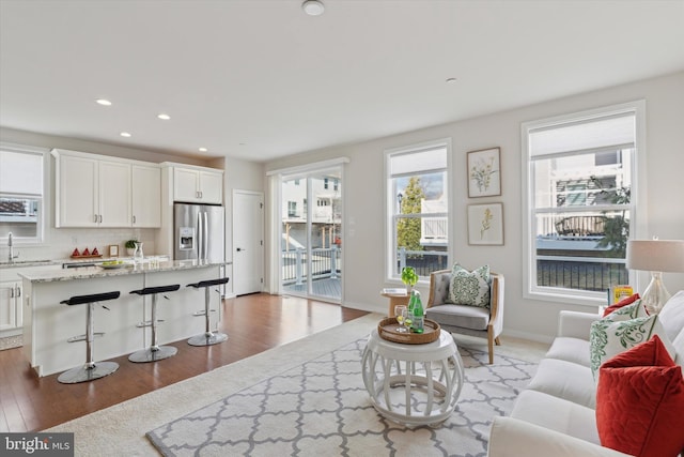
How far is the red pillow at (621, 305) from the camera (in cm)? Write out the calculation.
Endpoints: (603, 313), (639, 295)
Physical size ≈ 25.7 cm
Apparent size = √((639 − 603)² + (313 − 295)²) = 40 px
Focal length ≈ 340 px
Depth = focal length × physical size ÷ apparent size = 340 × 25.7 ÷ 40 = 218.4 cm
